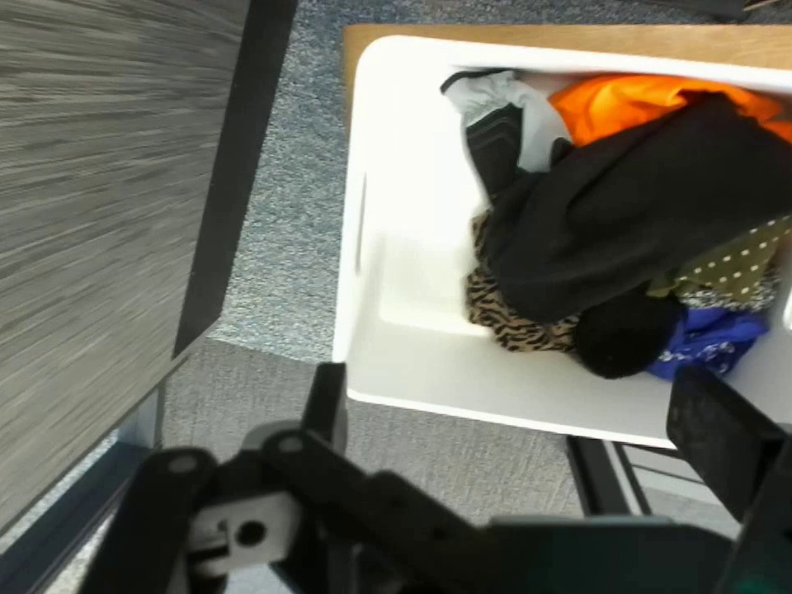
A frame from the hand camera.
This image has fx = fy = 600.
[request] Estimate the distance that separates the blue cloth at (x=714, y=335) and the black cloth at (x=675, y=184).
[reply] 16.6 centimeters.
[request] Give your best guess for how wide the black cloth at (x=675, y=184) is.
[reply] 12.1 centimeters.
[request] Depth estimate for the black cloth at (x=675, y=184), please.
[reply] 48.6 centimeters.
